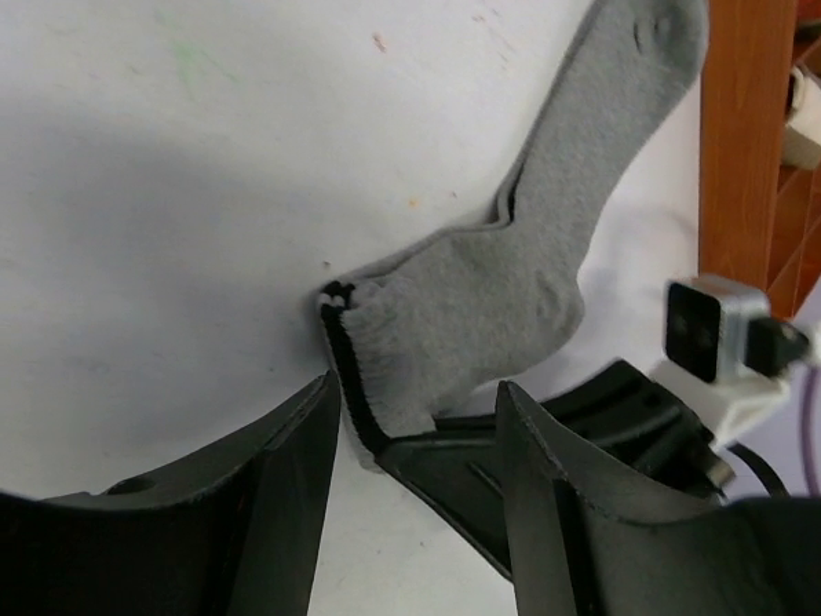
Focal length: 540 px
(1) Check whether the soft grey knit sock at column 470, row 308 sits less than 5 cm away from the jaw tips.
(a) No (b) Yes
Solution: (a) No
